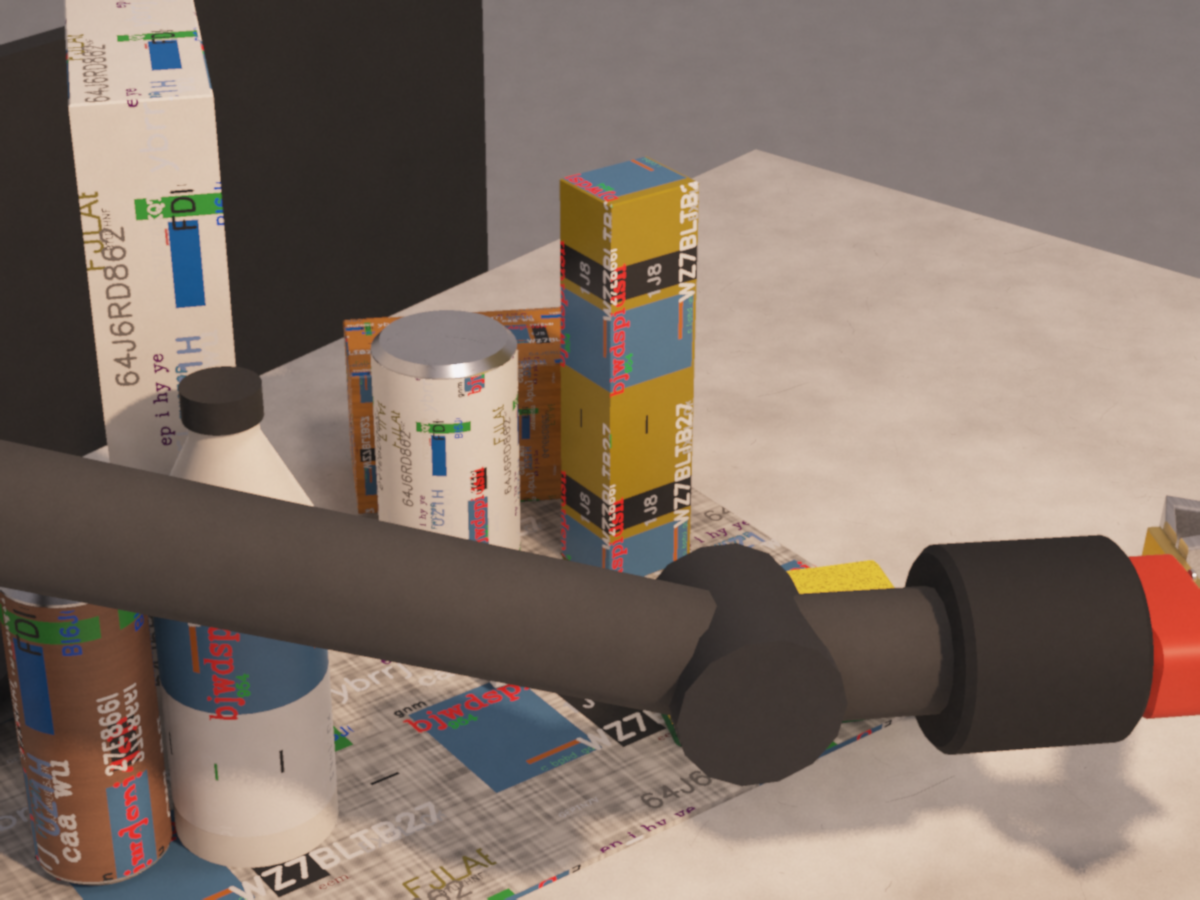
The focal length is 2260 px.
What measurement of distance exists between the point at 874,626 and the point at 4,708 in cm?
38.7

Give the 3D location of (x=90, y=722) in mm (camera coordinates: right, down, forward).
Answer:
(-187, 100, 829)

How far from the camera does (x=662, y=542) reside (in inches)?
41.97

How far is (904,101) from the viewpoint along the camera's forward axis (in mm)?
3468

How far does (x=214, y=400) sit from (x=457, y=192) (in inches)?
38.17

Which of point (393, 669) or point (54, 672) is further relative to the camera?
point (393, 669)

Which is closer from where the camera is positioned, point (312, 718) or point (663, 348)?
point (312, 718)

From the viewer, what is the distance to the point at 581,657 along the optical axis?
74.1 centimetres

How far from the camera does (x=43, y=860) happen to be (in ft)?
2.85

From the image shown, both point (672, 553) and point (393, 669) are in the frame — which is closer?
point (393, 669)

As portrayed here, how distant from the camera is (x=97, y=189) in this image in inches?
31.90

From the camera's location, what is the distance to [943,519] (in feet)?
3.68

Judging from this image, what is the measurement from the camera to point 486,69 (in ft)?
11.79

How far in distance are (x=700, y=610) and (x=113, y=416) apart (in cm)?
24.6

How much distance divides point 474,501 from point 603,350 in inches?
3.61

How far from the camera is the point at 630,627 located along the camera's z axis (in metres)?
0.74

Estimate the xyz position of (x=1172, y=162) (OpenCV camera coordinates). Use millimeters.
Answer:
(823, -413, 3245)
